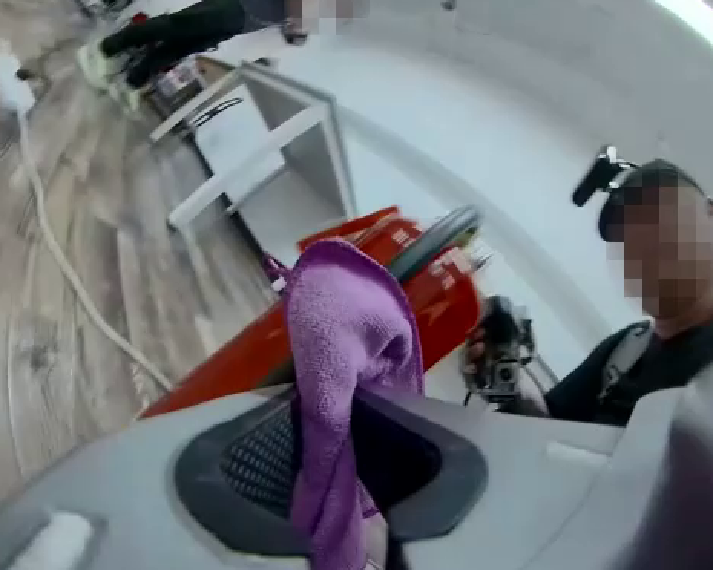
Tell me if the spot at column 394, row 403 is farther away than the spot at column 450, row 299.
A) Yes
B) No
B
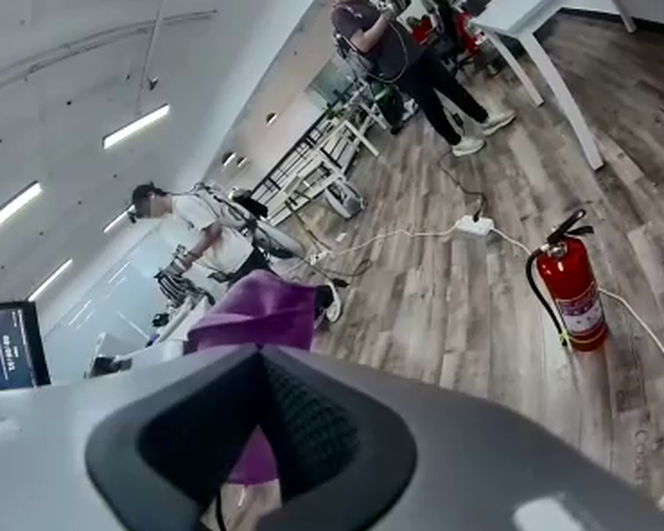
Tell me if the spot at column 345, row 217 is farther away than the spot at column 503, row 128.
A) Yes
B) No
A
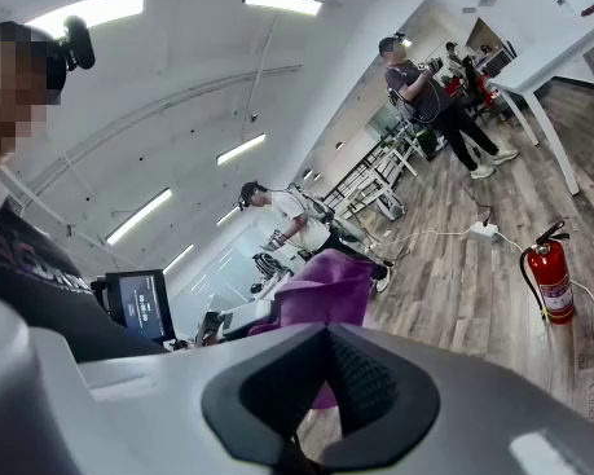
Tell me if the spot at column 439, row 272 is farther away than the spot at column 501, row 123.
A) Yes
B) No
B
